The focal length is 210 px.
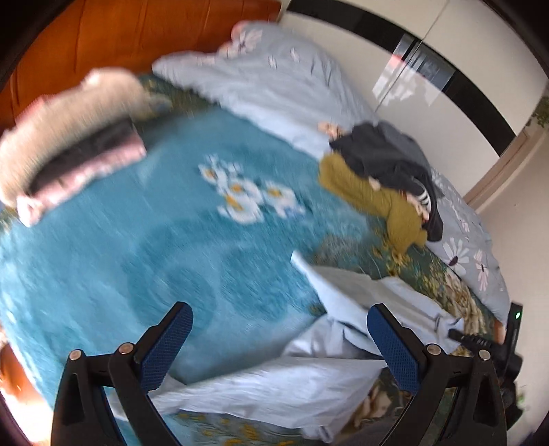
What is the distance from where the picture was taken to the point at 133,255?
9.61 inches

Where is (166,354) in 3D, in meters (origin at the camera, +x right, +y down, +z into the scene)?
(-0.049, 0.050, 0.076)

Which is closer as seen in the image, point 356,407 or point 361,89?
point 356,407

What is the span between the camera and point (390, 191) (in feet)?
1.354

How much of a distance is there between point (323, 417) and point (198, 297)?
0.746 feet

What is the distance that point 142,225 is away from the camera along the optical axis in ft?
0.894

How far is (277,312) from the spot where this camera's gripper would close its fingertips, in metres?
0.157

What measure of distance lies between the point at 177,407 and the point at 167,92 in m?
0.814

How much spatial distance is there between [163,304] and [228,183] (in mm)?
247

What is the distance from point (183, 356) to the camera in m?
0.202

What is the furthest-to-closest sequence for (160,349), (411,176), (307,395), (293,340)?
(411,176) → (293,340) → (307,395) → (160,349)

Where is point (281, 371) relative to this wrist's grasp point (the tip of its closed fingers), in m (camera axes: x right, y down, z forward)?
(0.004, 0.108, 0.071)

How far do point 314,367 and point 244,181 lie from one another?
1.111ft

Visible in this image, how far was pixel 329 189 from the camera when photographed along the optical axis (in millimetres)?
465

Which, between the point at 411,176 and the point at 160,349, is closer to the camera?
the point at 160,349

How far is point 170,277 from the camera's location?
24.9cm

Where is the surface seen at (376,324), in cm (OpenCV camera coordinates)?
(5.3, 4.4, 9.8)

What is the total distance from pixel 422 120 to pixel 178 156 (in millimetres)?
1639

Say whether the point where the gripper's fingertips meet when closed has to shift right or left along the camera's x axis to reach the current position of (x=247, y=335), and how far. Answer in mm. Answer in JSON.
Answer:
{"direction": "left", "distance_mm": 37}

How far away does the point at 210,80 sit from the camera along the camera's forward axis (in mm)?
517

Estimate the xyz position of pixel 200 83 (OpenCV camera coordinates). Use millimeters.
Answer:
(-257, -526, 526)

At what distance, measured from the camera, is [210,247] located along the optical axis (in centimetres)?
29.5

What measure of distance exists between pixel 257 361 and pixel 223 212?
232 millimetres

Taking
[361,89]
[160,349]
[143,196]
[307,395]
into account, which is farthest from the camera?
[361,89]

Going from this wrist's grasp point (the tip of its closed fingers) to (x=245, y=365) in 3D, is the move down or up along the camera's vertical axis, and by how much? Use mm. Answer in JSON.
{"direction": "down", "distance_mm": 115}

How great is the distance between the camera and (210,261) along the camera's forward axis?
0.931 ft

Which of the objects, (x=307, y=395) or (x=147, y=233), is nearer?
(x=307, y=395)
